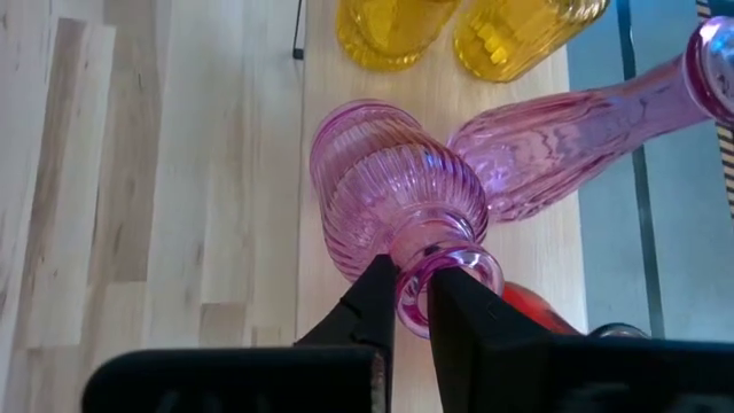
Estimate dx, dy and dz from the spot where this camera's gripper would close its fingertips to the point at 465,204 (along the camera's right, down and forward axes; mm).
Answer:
(19, -19, 11)

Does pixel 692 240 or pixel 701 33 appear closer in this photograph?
pixel 701 33

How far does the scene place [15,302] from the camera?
0.288 m

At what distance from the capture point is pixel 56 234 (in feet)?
0.989

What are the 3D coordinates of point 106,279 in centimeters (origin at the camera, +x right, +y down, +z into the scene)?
(-22.4, 6.1, 30.7)

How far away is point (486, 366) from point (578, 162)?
0.423 ft

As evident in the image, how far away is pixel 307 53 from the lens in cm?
22.8

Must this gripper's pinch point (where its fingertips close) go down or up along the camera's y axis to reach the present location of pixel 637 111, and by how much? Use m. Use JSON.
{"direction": "up", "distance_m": 0.052}

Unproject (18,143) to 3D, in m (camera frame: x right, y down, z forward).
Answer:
(-0.294, -0.051, 0.303)

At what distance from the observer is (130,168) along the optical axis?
32.3cm

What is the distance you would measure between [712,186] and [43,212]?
232.5cm

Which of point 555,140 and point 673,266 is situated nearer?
point 555,140

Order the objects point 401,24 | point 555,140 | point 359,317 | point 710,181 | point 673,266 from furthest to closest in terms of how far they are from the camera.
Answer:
point 710,181 → point 673,266 → point 401,24 → point 555,140 → point 359,317

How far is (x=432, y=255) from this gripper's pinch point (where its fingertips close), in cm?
1.3

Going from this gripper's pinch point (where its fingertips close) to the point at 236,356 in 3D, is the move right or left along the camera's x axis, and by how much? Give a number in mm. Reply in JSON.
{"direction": "left", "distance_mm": 24}

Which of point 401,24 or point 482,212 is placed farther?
point 401,24

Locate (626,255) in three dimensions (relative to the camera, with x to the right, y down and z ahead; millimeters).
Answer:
(1043, 203, 1521)

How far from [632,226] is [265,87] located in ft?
5.558

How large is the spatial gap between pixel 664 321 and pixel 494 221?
1785 millimetres

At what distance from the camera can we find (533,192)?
0.607ft

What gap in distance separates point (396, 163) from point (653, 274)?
1.864m

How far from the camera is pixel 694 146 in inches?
67.63

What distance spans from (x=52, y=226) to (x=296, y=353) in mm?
370

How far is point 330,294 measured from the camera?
21.1cm

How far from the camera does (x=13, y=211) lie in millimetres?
296

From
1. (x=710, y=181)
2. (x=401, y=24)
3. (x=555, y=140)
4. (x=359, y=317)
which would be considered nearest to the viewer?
(x=359, y=317)

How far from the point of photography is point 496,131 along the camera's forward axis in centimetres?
20.1
